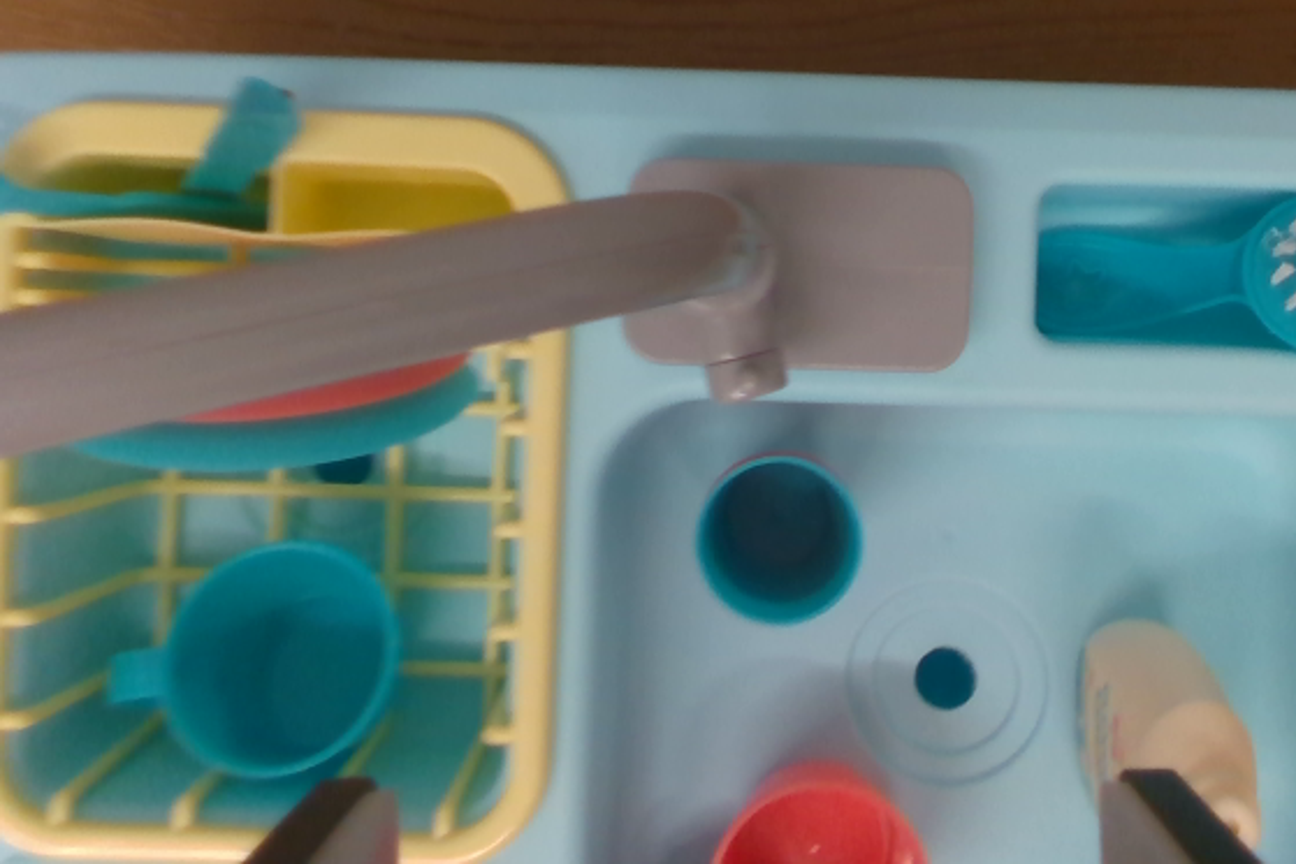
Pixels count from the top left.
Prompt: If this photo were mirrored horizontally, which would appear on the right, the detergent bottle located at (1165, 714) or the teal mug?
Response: the teal mug

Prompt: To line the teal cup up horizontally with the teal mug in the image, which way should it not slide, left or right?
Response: right

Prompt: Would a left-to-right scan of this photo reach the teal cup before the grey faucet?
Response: no

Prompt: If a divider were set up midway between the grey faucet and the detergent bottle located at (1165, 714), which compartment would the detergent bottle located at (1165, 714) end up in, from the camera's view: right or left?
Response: right

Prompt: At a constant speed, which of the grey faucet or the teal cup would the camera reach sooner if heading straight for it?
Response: the grey faucet

